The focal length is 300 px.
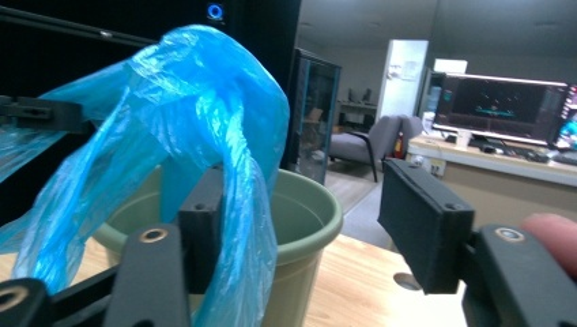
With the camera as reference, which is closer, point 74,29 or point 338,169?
point 74,29

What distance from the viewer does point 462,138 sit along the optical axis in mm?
1653

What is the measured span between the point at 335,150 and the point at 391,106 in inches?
83.00

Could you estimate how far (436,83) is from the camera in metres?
4.750

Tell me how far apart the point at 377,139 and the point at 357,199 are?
3.369 ft

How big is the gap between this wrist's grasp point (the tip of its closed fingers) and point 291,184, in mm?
241

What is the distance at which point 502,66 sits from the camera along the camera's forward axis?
214.14 inches

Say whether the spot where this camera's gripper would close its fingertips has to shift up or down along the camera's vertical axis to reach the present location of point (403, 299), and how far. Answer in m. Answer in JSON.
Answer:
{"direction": "down", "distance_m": 0.203}

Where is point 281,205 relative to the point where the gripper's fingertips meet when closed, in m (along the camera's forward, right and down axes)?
(0.247, -0.016, 0.041)

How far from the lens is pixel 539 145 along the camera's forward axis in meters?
1.702

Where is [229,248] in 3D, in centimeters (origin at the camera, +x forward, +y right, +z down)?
(8.3, -1.6, 2.4)

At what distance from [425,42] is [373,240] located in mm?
3949

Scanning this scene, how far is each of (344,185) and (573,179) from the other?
198.7cm

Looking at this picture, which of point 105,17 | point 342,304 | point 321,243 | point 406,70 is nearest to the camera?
point 321,243

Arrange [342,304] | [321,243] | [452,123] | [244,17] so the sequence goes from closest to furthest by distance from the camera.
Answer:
[321,243], [342,304], [244,17], [452,123]

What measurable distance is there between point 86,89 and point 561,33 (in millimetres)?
6743

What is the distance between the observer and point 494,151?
150.4 cm

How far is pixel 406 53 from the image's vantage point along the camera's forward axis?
486.0 centimetres

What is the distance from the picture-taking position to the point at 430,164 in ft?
5.130

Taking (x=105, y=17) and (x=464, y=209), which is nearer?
(x=464, y=209)

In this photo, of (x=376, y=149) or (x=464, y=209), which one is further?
(x=376, y=149)

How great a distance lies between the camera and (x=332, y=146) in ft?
11.789

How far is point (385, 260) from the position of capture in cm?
56.2

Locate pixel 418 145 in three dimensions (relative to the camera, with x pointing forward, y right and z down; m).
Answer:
(1.588, 0.710, -0.103)

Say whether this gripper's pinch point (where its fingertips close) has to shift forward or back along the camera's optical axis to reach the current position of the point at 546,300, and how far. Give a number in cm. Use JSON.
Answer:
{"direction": "back", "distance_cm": 5.8}

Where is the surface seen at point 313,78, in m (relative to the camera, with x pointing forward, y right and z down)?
(1.776, 0.161, -0.516)

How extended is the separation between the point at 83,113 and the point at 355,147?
3.392 metres
